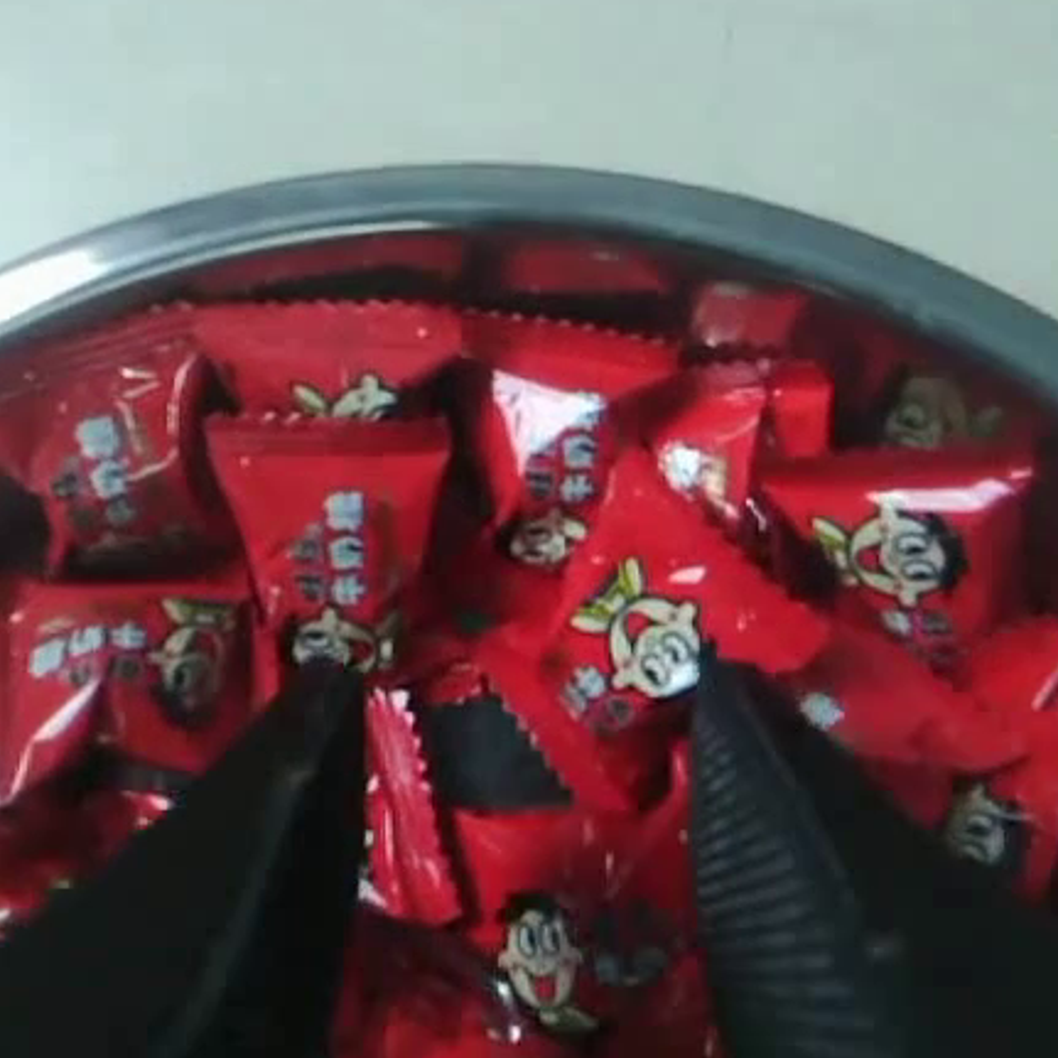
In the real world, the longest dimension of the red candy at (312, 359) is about 2.7 centimeters.
